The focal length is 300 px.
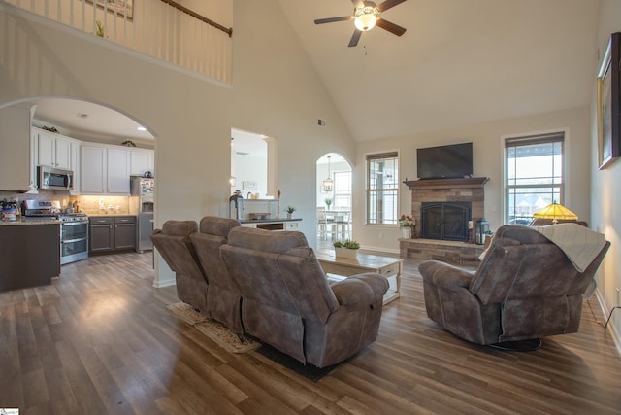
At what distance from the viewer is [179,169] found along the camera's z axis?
466 cm

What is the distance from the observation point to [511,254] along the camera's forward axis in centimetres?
227

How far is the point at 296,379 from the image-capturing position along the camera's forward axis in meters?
2.08

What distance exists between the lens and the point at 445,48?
537cm

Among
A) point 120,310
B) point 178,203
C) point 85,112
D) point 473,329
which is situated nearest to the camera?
point 473,329

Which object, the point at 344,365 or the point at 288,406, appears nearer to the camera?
the point at 288,406

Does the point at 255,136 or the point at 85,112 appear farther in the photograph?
the point at 255,136

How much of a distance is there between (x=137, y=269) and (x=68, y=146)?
3.49m

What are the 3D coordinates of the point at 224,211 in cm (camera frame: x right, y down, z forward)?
(-151, 7, 525)

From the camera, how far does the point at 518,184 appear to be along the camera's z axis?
604cm

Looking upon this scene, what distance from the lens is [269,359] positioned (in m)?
2.36

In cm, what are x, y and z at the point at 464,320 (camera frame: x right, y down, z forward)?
(134, 98, 260)

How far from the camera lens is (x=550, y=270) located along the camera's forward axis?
2373 millimetres

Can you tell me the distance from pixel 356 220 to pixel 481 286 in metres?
5.95

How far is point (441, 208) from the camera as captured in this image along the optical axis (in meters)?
6.79

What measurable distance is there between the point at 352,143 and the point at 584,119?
15.6 feet

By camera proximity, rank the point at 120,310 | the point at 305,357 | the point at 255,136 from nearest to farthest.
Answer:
1. the point at 305,357
2. the point at 120,310
3. the point at 255,136

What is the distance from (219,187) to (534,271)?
4439 mm

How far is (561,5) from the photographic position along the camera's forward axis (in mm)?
4340

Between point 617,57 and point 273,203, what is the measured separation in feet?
16.6

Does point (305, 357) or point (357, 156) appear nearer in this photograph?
point (305, 357)

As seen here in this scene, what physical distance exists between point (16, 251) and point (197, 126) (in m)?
3.13

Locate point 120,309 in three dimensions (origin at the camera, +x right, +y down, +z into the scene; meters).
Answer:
(-2.17, 1.17, 3.42)
